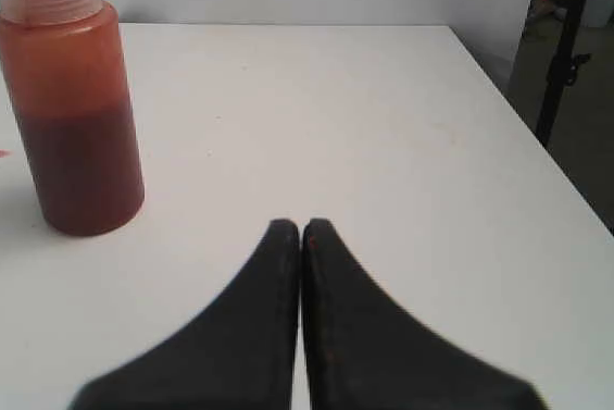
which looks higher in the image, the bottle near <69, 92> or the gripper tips The bottle near <69, 92>
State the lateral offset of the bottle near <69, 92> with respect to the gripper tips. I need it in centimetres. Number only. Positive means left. 12.3
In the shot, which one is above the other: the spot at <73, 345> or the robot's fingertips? The robot's fingertips
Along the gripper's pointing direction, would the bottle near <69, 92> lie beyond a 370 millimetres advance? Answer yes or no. No
